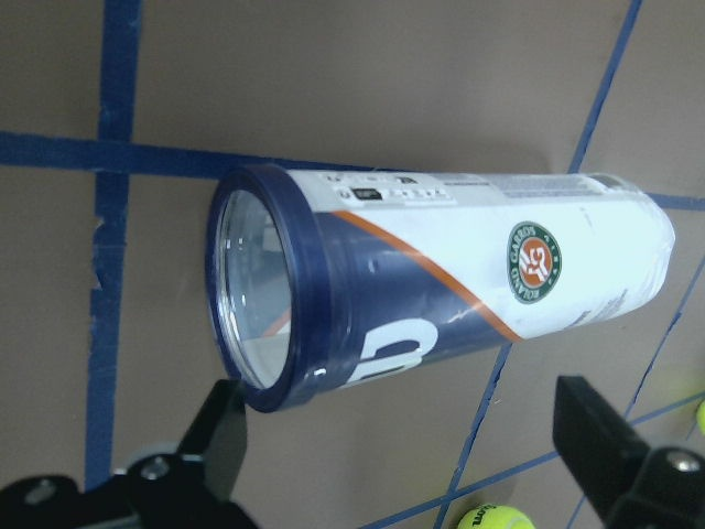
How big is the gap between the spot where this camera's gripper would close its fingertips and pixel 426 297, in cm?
3.0

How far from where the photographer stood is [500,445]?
396 mm

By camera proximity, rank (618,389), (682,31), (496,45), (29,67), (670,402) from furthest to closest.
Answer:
(670,402) > (618,389) > (682,31) > (496,45) > (29,67)

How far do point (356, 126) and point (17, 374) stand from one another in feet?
0.499

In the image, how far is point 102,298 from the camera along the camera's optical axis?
0.181 meters

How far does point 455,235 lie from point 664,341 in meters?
0.412

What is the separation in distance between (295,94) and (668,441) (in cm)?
66.9

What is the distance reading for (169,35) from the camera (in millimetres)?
157

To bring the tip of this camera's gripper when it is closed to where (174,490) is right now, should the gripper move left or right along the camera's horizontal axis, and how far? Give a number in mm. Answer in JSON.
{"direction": "left", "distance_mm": 45}

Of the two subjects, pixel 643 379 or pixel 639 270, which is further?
pixel 643 379

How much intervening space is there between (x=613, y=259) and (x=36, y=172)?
0.219 meters

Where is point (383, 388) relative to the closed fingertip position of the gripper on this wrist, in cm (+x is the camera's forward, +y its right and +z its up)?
(12.9, 0.1, -3.2)

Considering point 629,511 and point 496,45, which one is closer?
point 629,511

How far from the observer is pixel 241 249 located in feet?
0.628

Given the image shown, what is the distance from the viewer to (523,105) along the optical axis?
252 mm

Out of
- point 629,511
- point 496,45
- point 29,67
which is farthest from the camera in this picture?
point 496,45

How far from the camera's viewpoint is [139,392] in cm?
20.5

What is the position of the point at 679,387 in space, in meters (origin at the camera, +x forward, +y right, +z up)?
(0.573, 0.355, -0.139)

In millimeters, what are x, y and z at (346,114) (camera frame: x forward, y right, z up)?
(202, -6, 58)

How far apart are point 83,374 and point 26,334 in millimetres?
26

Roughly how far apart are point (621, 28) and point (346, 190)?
0.199 m

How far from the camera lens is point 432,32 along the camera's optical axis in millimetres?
207

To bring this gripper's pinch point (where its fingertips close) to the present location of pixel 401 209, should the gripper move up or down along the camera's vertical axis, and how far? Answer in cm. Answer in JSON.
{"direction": "up", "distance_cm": 5.6}

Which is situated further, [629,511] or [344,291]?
[344,291]

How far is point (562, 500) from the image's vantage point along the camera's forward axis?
1.725ft

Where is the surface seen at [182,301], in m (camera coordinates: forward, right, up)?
(0.198, -0.069, -0.015)

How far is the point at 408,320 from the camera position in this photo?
0.538 ft
